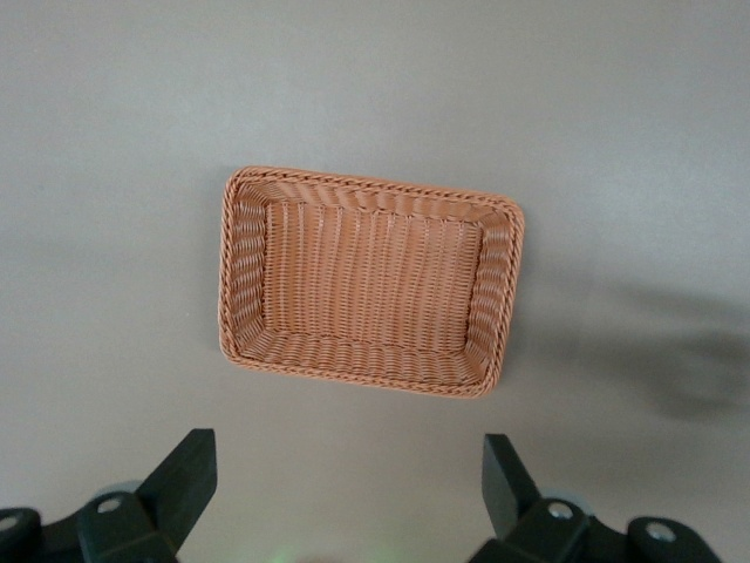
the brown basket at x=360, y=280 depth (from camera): 23.3 inches.
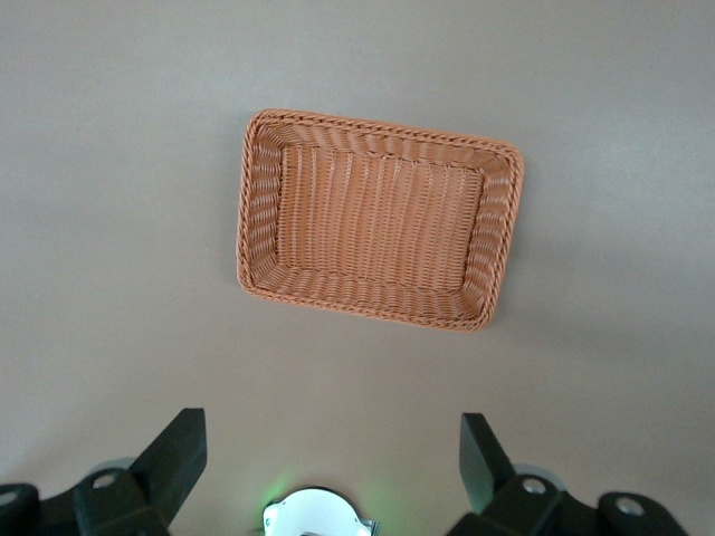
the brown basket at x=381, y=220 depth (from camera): 23.7 inches.
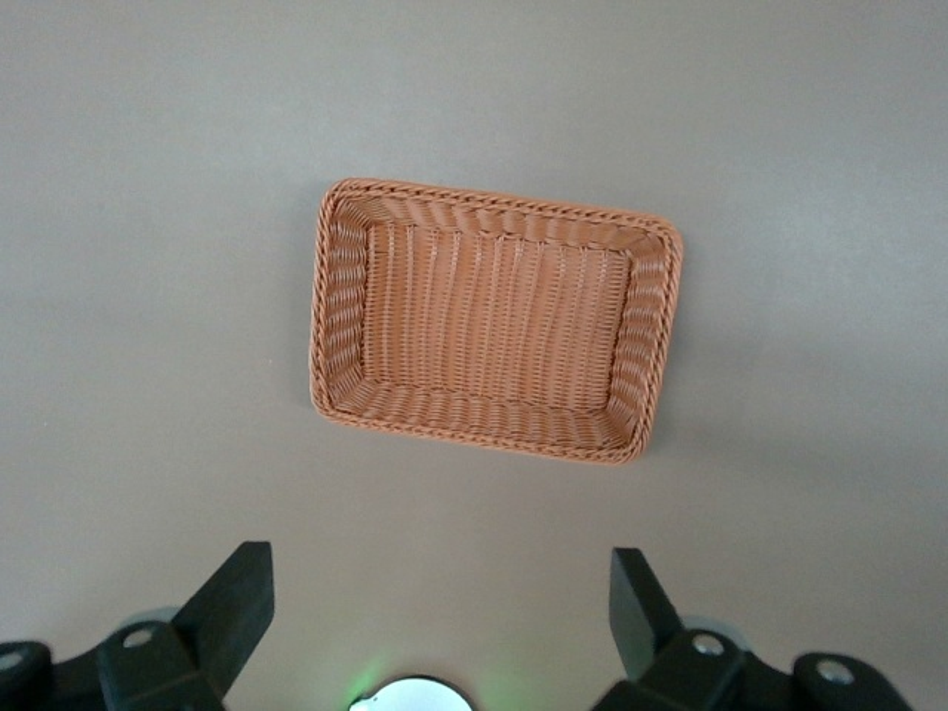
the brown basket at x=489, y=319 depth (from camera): 24.1 inches.
